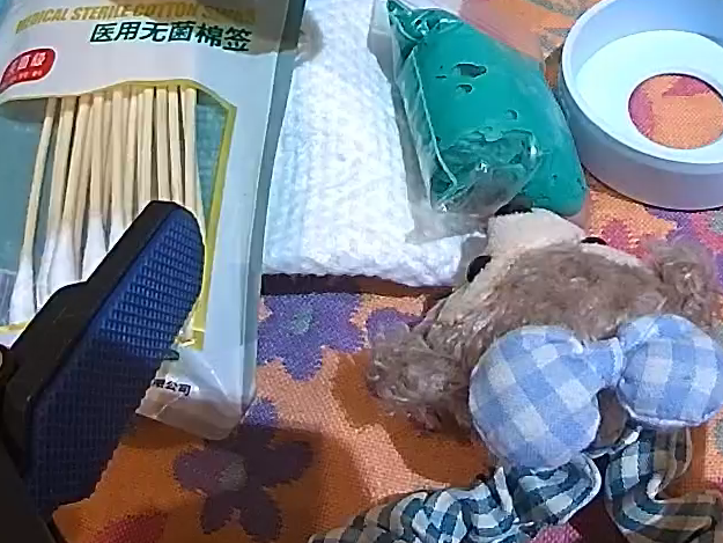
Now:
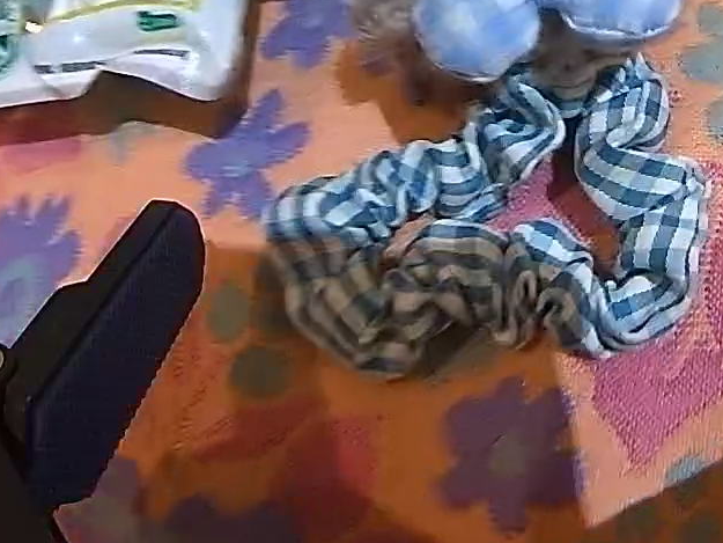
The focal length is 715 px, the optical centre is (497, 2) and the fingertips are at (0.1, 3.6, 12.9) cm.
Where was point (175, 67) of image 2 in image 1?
[178, 404]
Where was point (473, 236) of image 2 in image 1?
out of view
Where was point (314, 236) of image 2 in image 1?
out of view
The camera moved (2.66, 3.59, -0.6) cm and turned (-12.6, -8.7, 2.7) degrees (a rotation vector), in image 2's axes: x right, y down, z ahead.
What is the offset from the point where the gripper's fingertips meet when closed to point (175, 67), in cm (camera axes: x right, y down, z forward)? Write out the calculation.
Same point in image 1: (178, 404)
Lens distortion: too large to triangulate
Depth by eye ~ 12.9 cm
Right of the camera ~ -6.3 cm
Down from the camera ~ 1.3 cm
Offset = (right, down, depth) - fingertips = (-6.3, 1.3, 12.9) - (0.1, 3.6, 12.9) = (-6.4, -2.3, 0.0) cm
If I closed now, would that point be between the fingertips? no
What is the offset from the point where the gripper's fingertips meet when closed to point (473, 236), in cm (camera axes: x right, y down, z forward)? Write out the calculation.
Same point in image 1: out of view, so can't triangulate
Depth by eye ~ 11.4 cm
Right of the camera ~ -0.4 cm
Down from the camera ~ 3.9 cm
Offset = (right, down, depth) - fingertips = (-0.4, 3.9, 11.4) - (0.1, 3.6, 12.9) = (-0.5, 0.3, -1.5) cm
If I closed now, would that point be between the fingertips? yes
